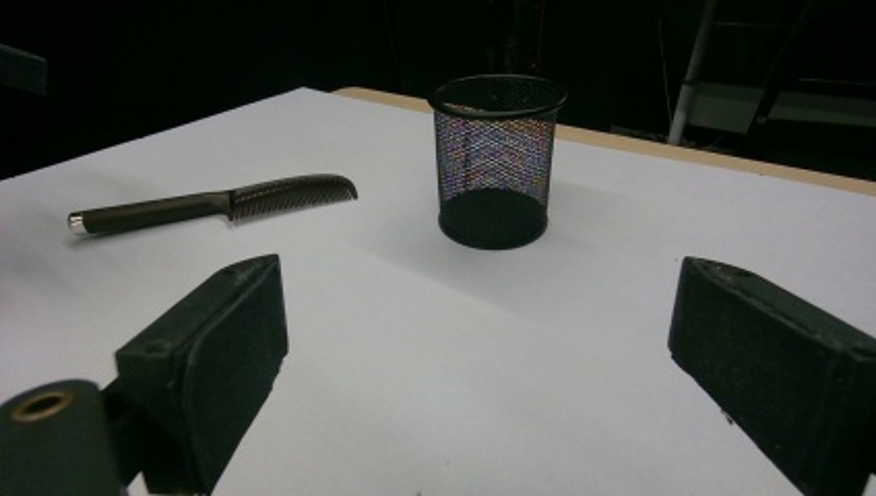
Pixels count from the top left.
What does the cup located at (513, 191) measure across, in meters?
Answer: 0.075
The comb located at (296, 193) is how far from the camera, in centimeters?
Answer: 38.6
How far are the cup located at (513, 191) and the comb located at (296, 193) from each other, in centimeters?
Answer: 19.5
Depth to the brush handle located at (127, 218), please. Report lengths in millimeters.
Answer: 348
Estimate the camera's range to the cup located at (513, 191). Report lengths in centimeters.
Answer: 29.1
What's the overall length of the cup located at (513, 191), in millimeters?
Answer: 127
